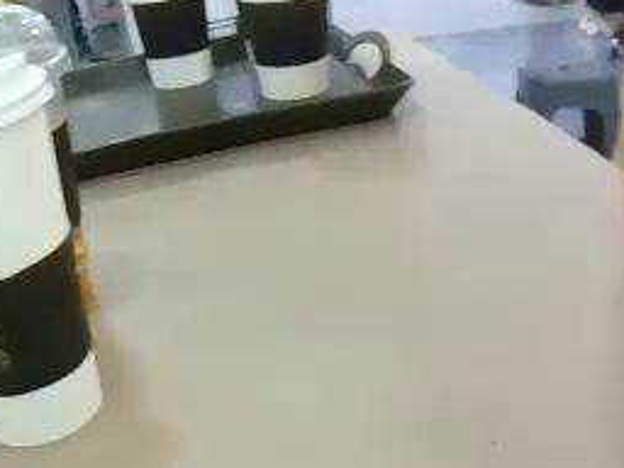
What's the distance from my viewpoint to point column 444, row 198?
Depth: 22.8 inches.
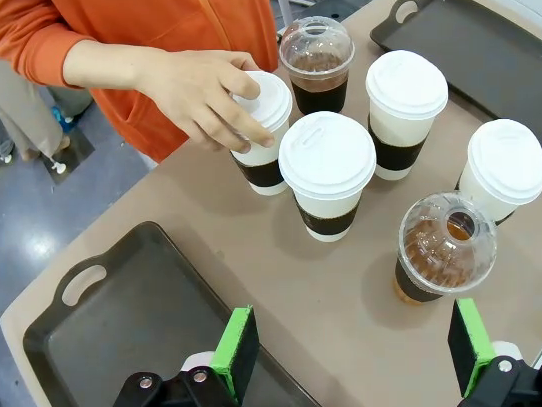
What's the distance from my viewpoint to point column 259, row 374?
Depth: 15.6 inches.
